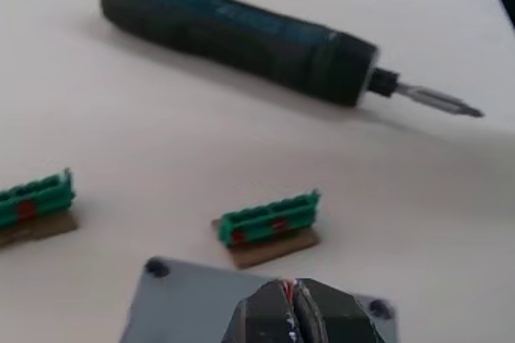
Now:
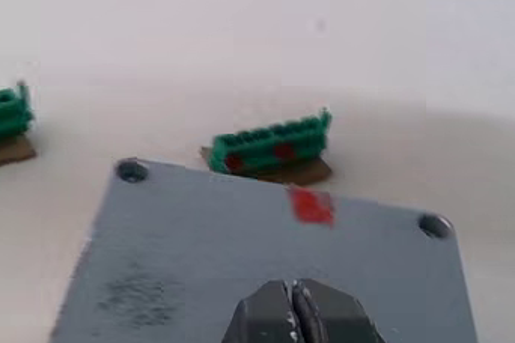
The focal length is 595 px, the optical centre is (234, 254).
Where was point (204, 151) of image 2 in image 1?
[214, 223]
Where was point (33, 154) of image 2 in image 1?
[76, 226]
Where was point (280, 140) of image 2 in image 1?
[277, 216]
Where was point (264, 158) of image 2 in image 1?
[262, 231]
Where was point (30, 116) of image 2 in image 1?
[73, 195]
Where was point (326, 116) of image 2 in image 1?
[316, 195]
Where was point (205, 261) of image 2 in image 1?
[209, 338]
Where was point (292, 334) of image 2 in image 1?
on the gripper
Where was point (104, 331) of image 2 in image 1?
out of view
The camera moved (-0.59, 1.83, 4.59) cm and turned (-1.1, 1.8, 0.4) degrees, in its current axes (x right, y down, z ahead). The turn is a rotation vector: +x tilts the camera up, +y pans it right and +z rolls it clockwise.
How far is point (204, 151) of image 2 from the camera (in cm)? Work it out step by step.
In image 1: (214, 223)
Lens distortion: small
With the camera's turn undone = (214, 223) rotated by (1.1, -1.8, -0.4) degrees = (195, 212)
Shift in y = 212 − 151 = 61 px
Pixels from centre = 212 − 254 = -42 px
Depth = (focal length × move down − pixels from centre × move ahead) / shift = (595 × 1.83 − (-42) × 4.59) / 61 = (1088.85 − (-192.78)) / 61 = 1281.63 / 61 = 21.0 cm
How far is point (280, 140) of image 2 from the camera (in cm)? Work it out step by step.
In image 1: (277, 216)
Lens distortion: small
With the camera's turn undone = (277, 216) rotated by (1.1, -1.8, -0.4) degrees = (258, 204)
Shift in y = 204 − 140 = 64 px
Pixels from centre = 204 − 254 = -50 px
Depth = (focal length × move down − pixels from centre × move ahead) / shift = (595 × 1.83 − (-50) × 4.59) / 64 = (1088.85 − (-229.5)) / 64 = 1318.35 / 64 = 20.6 cm
